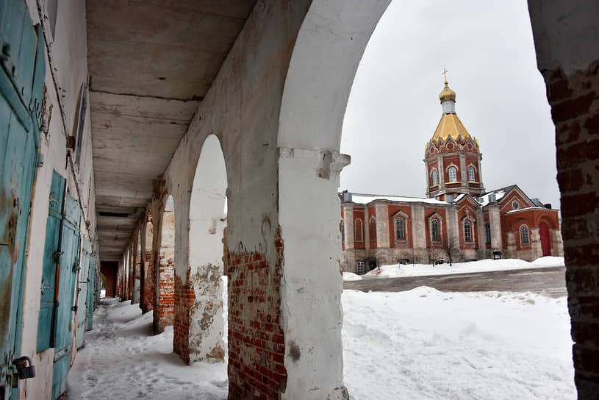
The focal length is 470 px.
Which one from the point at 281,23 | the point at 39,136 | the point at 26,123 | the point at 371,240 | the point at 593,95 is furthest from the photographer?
the point at 371,240

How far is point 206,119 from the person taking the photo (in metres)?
6.26

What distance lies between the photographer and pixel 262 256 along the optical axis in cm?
389

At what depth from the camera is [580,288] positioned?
4.84ft

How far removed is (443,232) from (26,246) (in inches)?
1633

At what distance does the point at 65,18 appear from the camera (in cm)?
320

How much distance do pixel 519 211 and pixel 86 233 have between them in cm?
4123

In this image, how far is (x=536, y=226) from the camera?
40.5m

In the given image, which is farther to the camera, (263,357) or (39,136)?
(263,357)

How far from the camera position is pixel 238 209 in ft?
15.1

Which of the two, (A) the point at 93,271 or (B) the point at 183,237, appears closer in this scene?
(B) the point at 183,237

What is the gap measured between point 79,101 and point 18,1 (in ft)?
12.0

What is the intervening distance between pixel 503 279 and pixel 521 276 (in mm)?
808

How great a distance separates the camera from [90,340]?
9.27 m

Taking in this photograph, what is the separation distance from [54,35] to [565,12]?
2.63 m

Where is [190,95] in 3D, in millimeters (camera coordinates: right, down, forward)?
(-1524, -1457, 6578)

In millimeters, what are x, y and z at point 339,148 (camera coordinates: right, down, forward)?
(334, -436, 3947)

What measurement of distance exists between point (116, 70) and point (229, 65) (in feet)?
5.24

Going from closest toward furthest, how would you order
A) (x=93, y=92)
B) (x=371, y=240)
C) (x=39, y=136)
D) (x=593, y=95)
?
(x=593, y=95)
(x=39, y=136)
(x=93, y=92)
(x=371, y=240)

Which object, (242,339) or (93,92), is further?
(93,92)

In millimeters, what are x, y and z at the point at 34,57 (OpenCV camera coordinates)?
(-1127, -606, 2000)

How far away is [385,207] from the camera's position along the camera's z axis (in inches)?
1558

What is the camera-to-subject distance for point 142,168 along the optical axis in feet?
33.8
